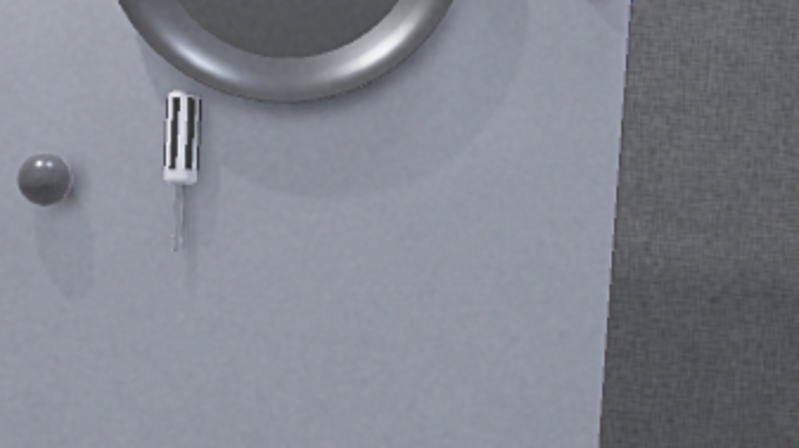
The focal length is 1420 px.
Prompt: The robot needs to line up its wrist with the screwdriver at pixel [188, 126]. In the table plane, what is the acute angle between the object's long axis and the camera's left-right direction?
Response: ~88°

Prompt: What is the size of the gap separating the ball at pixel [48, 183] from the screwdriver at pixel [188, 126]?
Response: ~6.7 cm

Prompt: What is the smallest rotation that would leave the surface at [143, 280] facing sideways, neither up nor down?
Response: ~90°

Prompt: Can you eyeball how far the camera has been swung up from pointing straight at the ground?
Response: ~2°

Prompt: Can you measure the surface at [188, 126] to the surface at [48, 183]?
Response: ~10.8 cm

